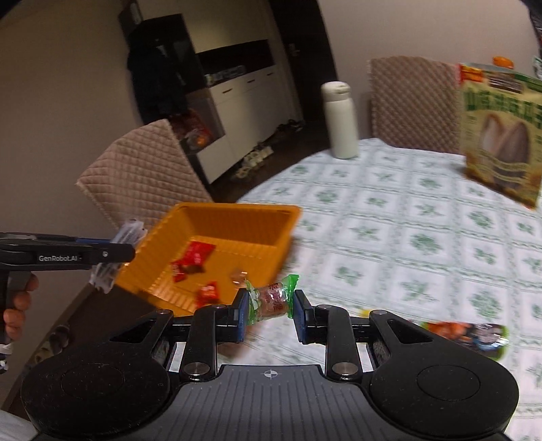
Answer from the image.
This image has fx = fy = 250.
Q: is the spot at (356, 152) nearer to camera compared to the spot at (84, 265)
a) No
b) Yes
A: a)
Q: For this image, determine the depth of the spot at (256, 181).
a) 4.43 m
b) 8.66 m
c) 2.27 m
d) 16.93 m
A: c)
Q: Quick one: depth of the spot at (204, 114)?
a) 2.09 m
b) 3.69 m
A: a)
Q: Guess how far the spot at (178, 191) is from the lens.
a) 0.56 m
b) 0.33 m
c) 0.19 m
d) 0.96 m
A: d)
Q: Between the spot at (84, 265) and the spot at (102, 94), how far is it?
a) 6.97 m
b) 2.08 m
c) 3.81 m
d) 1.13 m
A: b)
